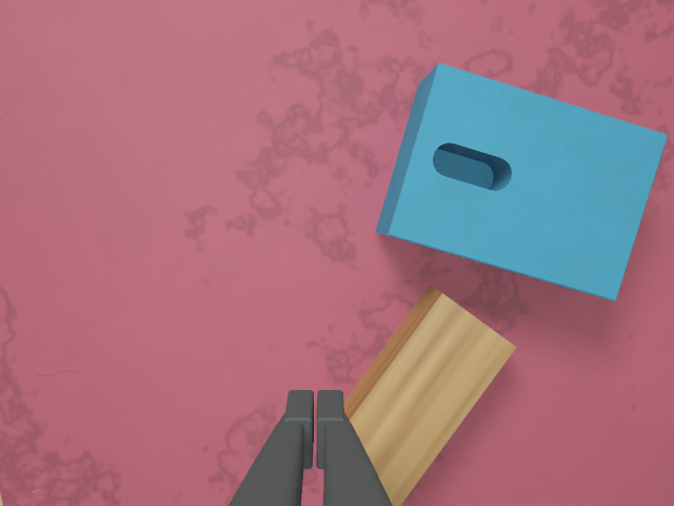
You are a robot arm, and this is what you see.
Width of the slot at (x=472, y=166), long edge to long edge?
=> 10 millimeters
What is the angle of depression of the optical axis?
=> 85 degrees
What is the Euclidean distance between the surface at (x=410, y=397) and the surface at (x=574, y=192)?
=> 85 millimeters
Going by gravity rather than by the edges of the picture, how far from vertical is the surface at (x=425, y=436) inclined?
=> 90 degrees
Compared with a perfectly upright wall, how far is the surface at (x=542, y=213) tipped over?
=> 90 degrees
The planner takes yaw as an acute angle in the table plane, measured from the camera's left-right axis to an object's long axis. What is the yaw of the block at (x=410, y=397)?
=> 54 degrees
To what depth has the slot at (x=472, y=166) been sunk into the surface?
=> 18 millimeters
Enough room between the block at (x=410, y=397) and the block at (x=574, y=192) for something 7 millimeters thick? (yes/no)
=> Yes
